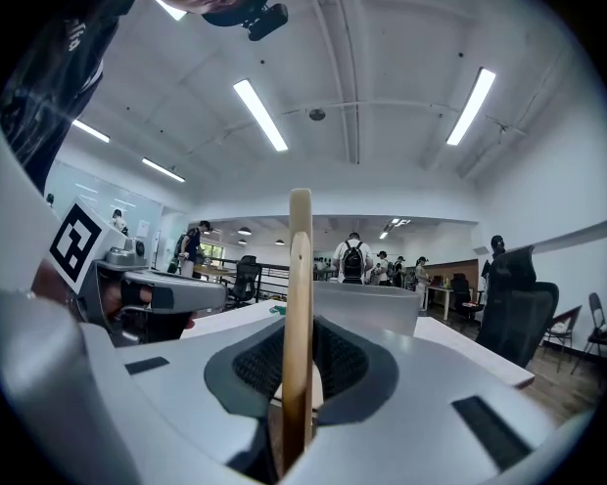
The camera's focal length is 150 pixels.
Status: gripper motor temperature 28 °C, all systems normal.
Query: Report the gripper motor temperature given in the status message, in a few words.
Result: 28 °C
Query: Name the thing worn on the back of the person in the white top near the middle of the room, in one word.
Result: Backpack
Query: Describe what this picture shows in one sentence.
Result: A fisheye view from a gripper shows a light wooden object upright in front of the camera, with a bright room of white tables, black chairs and several people beyond it.
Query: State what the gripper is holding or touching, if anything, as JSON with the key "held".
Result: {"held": "light wooden object"}
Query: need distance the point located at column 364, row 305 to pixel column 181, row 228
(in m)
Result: 7.00 m
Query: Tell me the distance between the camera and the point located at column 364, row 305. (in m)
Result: 0.40 m
